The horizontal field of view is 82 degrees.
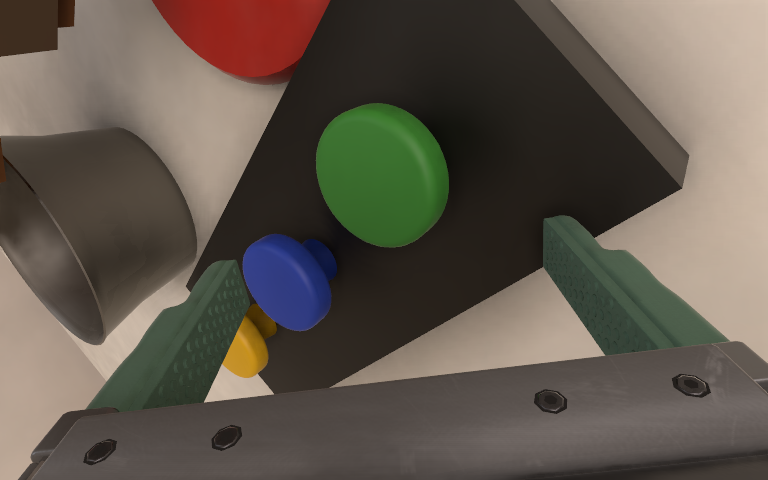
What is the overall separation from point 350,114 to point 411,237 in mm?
50

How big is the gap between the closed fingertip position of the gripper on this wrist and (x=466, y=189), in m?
0.05

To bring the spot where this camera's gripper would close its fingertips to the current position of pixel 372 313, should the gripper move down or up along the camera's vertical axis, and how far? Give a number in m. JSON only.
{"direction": "down", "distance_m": 0.034}

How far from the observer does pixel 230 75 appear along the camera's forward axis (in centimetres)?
27.6

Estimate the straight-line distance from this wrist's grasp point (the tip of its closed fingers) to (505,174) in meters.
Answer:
0.06

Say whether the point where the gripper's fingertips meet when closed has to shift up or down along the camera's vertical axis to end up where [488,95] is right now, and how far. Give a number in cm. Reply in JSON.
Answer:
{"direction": "up", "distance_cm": 6.1}

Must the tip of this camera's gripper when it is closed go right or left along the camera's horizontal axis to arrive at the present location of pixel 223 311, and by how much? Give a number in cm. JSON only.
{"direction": "left", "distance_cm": 5.5}

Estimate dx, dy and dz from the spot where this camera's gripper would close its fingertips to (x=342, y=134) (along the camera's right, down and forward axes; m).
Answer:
(-0.018, -0.047, 0.001)

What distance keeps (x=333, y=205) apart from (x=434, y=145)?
0.05 meters

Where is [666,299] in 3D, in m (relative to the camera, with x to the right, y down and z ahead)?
(0.067, 0.014, 0.105)

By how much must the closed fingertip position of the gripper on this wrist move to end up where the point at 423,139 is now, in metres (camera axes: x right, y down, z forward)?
(0.011, -0.043, -0.010)

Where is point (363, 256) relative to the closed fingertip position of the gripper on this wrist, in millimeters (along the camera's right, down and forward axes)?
(-14, 1, 76)

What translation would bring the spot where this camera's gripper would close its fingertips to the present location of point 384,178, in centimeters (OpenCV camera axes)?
(-0.2, -3.1, -0.1)

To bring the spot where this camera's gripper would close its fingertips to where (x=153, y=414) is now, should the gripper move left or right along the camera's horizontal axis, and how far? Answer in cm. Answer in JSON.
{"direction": "left", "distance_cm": 4.2}

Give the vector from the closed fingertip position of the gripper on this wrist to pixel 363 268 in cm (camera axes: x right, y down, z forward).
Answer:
(-1.4, 0.7, 8.1)

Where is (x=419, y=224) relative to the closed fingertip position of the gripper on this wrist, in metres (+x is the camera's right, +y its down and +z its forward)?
(0.011, -0.014, -0.001)

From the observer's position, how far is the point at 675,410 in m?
0.06

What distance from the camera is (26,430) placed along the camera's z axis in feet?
3.55

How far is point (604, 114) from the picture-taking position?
14.4 centimetres

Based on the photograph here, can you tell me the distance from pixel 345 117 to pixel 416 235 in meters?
0.05
